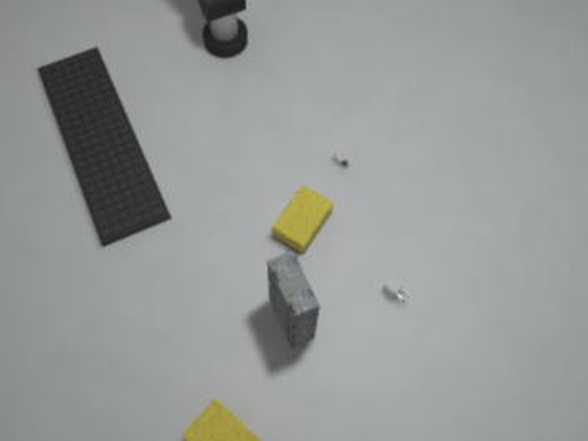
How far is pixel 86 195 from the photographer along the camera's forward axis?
114.6cm

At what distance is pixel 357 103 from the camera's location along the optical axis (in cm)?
126.0

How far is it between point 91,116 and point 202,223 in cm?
31.9

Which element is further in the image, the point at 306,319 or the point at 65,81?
the point at 65,81

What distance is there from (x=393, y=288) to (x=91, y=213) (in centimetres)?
54.0

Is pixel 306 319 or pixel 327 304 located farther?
pixel 327 304

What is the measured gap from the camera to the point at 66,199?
1158 millimetres

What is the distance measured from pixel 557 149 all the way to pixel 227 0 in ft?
2.21

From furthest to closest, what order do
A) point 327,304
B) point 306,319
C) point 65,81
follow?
1. point 65,81
2. point 327,304
3. point 306,319

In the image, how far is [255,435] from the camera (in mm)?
958

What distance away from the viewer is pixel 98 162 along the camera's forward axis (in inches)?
46.30

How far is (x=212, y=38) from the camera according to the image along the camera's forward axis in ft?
4.20

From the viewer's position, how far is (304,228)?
1097mm

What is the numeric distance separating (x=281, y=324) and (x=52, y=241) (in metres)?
0.43

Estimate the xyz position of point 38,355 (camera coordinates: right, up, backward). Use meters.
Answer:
(-0.414, -0.220, -1.035)

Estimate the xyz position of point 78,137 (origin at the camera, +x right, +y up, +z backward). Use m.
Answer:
(-0.410, 0.156, -1.195)

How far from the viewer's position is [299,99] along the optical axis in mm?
1261
